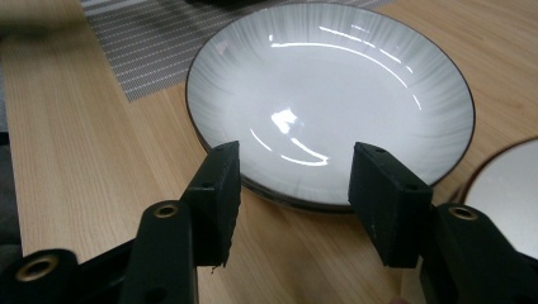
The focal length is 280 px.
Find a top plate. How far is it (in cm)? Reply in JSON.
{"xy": [319, 77], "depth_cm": 22.2}
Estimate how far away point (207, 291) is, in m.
0.143
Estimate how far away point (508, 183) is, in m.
0.091
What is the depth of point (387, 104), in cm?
20.3
